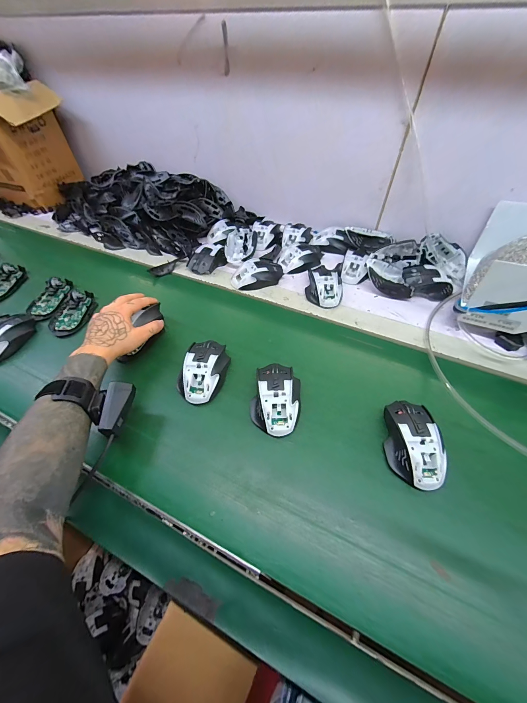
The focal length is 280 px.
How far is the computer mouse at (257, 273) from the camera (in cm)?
60.3
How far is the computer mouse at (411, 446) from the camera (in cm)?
37.9
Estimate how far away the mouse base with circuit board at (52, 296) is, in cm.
58.7
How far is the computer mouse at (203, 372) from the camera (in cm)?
45.9
